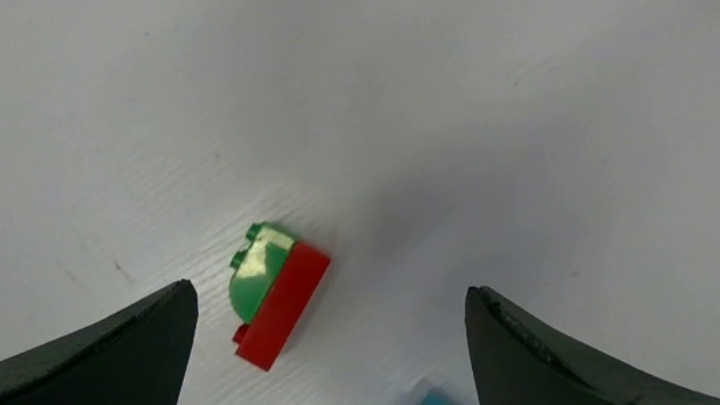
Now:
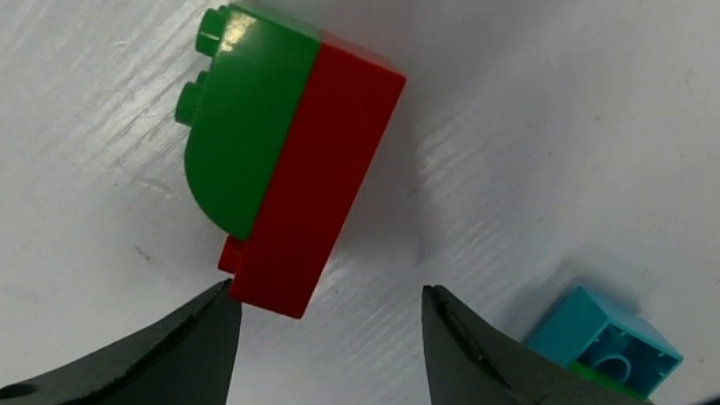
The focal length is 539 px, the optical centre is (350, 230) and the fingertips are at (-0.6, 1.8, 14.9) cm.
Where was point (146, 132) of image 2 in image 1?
[210, 275]
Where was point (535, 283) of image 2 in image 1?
[405, 392]
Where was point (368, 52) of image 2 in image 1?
[318, 247]
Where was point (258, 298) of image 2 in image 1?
[249, 356]
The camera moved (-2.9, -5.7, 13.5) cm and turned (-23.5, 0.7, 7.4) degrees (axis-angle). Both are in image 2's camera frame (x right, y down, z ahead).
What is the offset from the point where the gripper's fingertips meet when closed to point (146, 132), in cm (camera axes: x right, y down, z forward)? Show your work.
Match in image 1: (210, 275)
Lens distortion: small
Without the rotation = (210, 275) rotated by (23.5, -0.7, -7.4) degrees = (189, 67)
Parallax in y = 67 - 132 = -65 px
Pixels from centre = 67 - 230 = -163 px
Depth = (focal length * move down - pixels from centre * move ahead) / parallax = (539 * (-5.7) - (-163) * 13.5) / (-65) = (-3072.3 - (-2200.5)) / (-65) = -871.8 / (-65) = 13.4 cm
Right of the camera = (x - centre x) * depth / focal length = (146 - 350) * 13.4 / 539 = -5.1 cm
Down from the camera = (y - centre y) * depth / focal length = (132 - 230) * 13.4 / 539 = -2.4 cm
From the fingertips = (right, down, depth) - fingertips = (-5.1, -2.4, 13.4) - (-0.6, 1.8, 14.9) = (-4.5, -4.2, -1.5) cm
Between the fingers? no
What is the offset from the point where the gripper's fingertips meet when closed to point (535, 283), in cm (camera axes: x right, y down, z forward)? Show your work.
Match in image 1: (405, 392)
Lens distortion: small
Without the rotation = (405, 392) rotated by (23.5, -0.7, -7.4) degrees = (402, 159)
Parallax in x = 402 - 535 = -133 px
Pixels from centre = 402 - 350 = 52 px
Depth = (focal length * move right - pixels from centre * move ahead) / parallax = (539 * (-2.9) - 52 * 13.5) / (-133) = (-1563.1 - 702) / (-133) = -2265.1 / (-133) = 17.0 cm
Right of the camera = (x - centre x) * depth / focal length = (535 - 350) * 17.0 / 539 = 5.8 cm
Down from the camera = (y - centre y) * depth / focal length = (283 - 230) * 17.0 / 539 = 1.7 cm
From the fingertips = (right, down, depth) - fingertips = (5.8, 1.7, 17.0) - (-0.6, 1.8, 14.9) = (6.4, -0.1, 2.1) cm
Between the fingers? no
